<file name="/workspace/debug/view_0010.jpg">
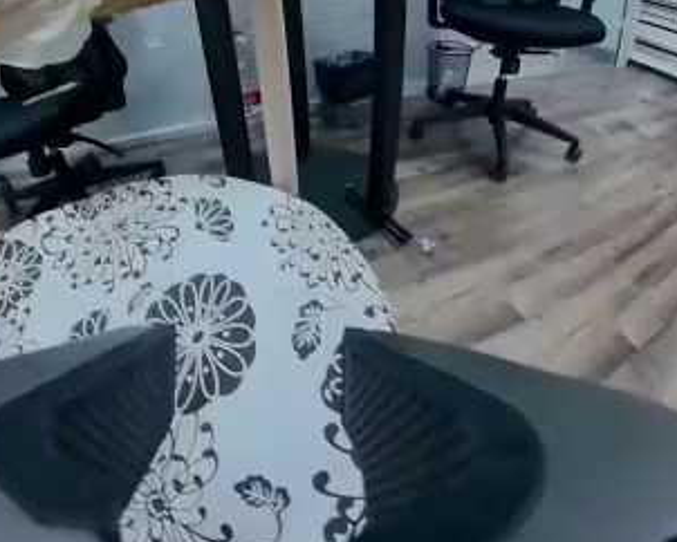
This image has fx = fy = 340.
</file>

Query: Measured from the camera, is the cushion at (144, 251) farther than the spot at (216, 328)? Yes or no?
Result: yes
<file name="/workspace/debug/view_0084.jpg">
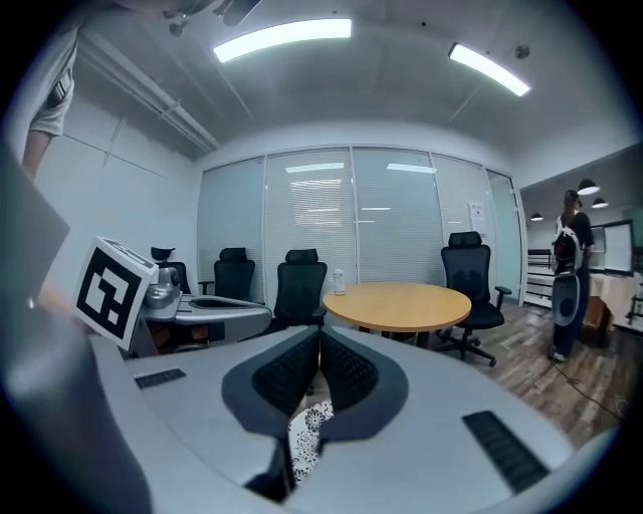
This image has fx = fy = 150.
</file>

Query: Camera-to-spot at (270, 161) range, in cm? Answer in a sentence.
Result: Looking through the camera, the spot at (270, 161) is about 177.3 cm away.
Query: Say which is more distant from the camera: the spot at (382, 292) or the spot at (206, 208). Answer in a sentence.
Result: Of the spot at (382, 292) and the spot at (206, 208), the more remote from the camera is the spot at (206, 208).
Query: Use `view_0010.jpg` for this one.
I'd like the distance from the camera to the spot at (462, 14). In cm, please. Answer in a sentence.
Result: The depth of the spot at (462, 14) is 82.9 cm.
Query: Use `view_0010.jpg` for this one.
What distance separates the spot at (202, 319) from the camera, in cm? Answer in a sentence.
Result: Relative to the camera, the spot at (202, 319) sits at a depth of 22.8 cm.
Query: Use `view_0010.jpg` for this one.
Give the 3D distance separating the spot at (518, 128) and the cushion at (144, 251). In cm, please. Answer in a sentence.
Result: The distance from the spot at (518, 128) to the cushion at (144, 251) is 159.0 cm.
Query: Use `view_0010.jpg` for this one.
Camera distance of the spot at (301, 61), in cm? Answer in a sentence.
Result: The spot at (301, 61) has a depth from the camera of 95.5 cm.
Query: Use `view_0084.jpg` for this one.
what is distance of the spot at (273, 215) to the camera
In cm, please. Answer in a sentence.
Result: The z-distance from the camera to the spot at (273, 215) is 175.8 cm.
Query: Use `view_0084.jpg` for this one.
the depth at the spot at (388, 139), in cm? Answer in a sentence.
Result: The depth of the spot at (388, 139) is 163.1 cm.
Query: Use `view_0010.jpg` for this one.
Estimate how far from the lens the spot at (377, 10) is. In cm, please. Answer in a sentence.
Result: Measured from the camera, the spot at (377, 10) is 60.2 cm away.
